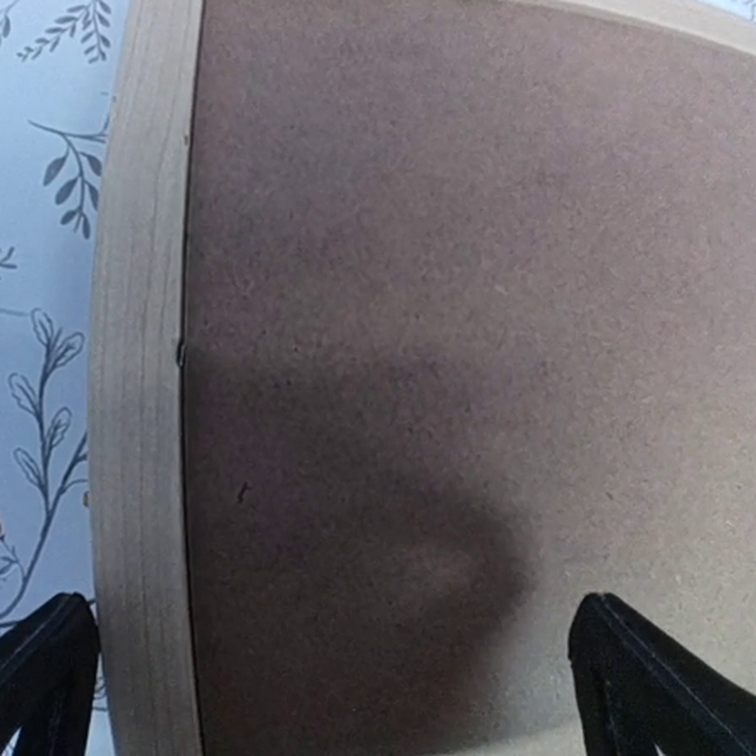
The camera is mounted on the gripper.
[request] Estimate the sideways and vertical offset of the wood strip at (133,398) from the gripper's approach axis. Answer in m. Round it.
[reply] You'd move 0.04 meters left and 0.03 meters up.
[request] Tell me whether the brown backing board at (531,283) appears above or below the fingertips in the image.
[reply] The brown backing board at (531,283) appears above the fingertips in the image.
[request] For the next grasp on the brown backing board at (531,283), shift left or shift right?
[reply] Hmm, right.
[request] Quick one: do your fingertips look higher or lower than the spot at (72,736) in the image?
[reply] In the image, the fingertips appear higher than the spot at (72,736).
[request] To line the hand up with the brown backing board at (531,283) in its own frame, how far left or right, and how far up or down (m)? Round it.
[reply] Move 0.05 meters right and 0.05 meters up.
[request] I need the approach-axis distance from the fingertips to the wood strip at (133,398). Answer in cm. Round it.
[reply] About 3 centimeters, forward only.
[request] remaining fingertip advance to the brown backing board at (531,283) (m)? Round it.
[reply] Something like 0.06 meters.
